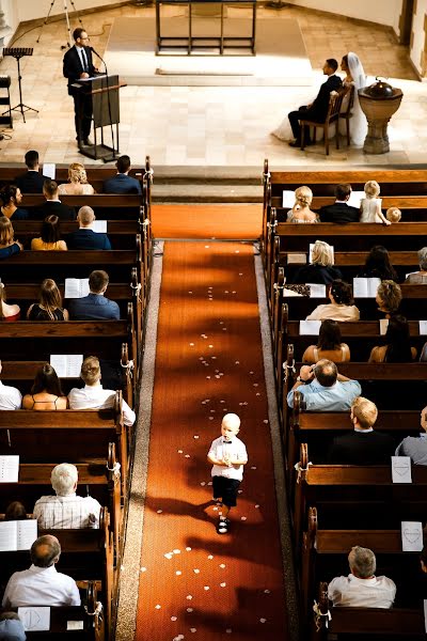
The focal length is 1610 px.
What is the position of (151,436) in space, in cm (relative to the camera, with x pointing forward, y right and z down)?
(1239, -48, 89)

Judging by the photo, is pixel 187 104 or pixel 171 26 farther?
pixel 171 26

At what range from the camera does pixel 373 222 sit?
1501 centimetres

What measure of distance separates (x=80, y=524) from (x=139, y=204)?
7.10 meters

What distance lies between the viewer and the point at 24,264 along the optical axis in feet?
44.9

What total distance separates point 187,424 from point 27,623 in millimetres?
4615

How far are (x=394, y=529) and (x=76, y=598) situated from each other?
192 centimetres

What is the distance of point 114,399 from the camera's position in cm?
1029

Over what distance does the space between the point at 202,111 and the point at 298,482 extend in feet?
46.0

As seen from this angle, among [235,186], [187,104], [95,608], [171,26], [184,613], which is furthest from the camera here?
[171,26]

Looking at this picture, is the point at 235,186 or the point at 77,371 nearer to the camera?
the point at 77,371

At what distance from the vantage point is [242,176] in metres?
19.9

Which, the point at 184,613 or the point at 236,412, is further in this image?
the point at 236,412

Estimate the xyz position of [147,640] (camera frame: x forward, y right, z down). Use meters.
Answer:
(9.47, -0.39, 1.88)

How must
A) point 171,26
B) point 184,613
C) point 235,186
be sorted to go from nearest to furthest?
point 184,613
point 235,186
point 171,26

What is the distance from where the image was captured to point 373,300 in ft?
42.2

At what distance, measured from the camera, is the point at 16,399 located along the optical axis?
1063 cm

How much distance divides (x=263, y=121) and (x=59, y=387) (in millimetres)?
12797

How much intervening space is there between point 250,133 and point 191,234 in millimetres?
4521

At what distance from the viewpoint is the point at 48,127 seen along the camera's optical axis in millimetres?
22357

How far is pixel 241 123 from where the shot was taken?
74.3 feet

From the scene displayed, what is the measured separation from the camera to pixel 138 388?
13.2 m

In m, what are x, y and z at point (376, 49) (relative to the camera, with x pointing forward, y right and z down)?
(27.61, 2.79, -4.64)
